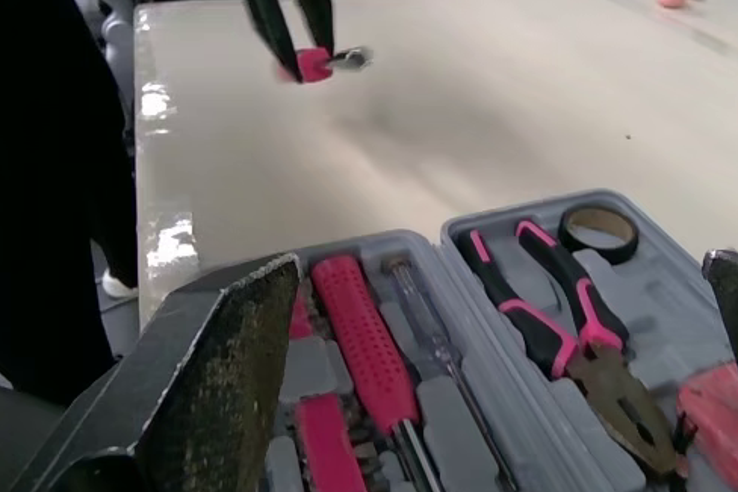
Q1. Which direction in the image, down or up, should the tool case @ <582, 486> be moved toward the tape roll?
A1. up

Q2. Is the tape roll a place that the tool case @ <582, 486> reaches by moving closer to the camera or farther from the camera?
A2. farther

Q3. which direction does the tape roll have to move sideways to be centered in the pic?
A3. left

